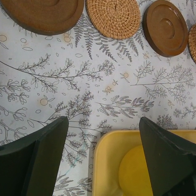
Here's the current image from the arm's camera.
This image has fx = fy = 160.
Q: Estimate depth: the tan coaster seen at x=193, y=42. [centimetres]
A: 33.9
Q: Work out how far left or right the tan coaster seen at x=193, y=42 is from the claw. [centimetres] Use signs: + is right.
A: 19.2
